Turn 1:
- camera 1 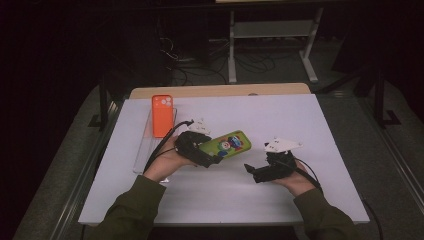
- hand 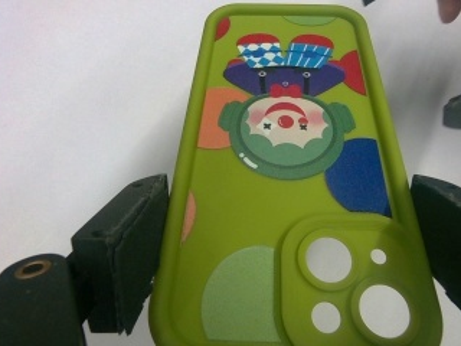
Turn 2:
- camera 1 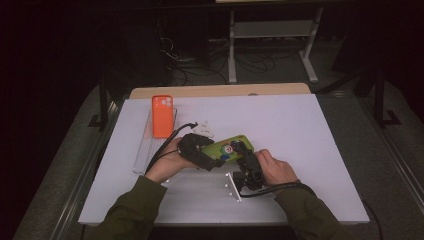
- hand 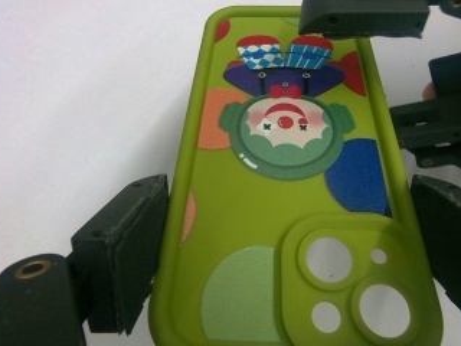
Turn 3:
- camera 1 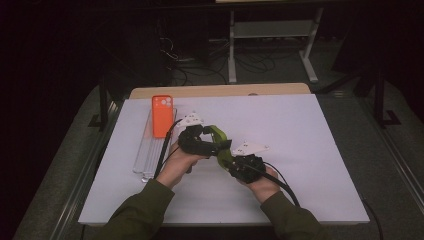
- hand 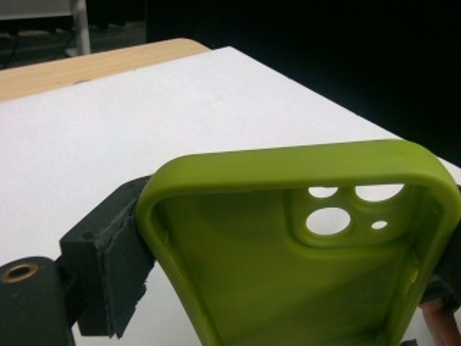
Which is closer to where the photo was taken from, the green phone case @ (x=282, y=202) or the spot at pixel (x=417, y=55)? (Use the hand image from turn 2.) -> Closer: the green phone case @ (x=282, y=202)
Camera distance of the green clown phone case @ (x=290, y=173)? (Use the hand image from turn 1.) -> I'd say 9.0cm.
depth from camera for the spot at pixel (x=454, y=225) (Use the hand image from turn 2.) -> Maybe 6.7cm.
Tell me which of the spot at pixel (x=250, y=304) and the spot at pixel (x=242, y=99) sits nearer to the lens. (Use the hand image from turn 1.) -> The spot at pixel (x=250, y=304), I think.
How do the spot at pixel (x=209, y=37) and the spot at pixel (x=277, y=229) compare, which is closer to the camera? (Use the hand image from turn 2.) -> Pretty sure it's the spot at pixel (x=277, y=229).
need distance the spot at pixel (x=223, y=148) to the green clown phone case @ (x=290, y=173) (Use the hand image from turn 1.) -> approx 2.2cm
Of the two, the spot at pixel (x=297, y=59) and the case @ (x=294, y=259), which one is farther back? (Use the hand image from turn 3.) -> The spot at pixel (x=297, y=59) lies farther out.
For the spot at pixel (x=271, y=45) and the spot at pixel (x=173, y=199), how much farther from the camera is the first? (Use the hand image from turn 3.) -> 106.1cm behind.
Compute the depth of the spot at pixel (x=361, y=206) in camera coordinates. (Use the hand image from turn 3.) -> 8.1cm.
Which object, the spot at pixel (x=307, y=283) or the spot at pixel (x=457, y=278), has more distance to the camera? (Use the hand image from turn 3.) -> The spot at pixel (x=307, y=283) is more distant.
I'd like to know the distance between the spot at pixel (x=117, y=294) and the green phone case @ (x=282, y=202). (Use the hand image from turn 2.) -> Close to 4.6cm.
